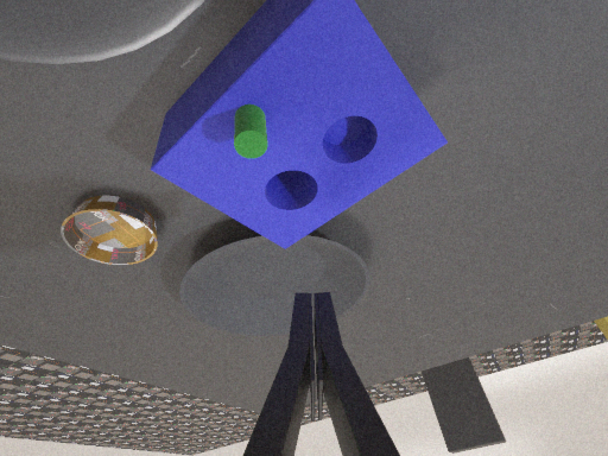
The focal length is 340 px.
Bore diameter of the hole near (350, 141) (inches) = 0.9 inches
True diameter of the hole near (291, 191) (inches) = 1.0 inches
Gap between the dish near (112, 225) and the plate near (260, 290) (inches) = 0.9 inches
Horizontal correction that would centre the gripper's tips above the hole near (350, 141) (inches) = 1.7 inches
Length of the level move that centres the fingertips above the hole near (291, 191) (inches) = 0.5 inches
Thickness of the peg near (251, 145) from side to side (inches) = 0.4 inches
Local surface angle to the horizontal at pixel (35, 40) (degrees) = 20 deg
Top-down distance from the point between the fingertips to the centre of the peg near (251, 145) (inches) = 2.1 inches
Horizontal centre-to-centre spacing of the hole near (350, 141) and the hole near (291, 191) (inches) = 1.4 inches
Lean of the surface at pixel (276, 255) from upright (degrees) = 90 deg
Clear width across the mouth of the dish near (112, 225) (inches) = 1.9 inches
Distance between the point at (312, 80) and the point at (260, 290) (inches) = 8.0 inches
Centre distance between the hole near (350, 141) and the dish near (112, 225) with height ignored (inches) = 6.1 inches
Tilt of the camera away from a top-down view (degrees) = 49 deg
